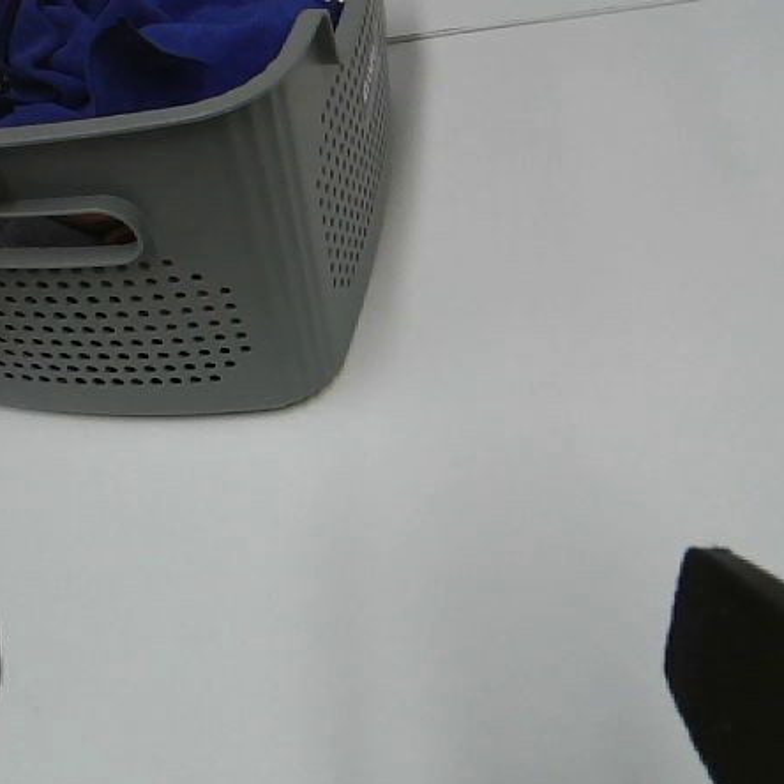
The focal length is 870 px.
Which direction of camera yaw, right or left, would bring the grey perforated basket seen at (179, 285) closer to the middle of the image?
left
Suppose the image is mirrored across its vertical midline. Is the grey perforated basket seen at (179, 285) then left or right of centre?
right
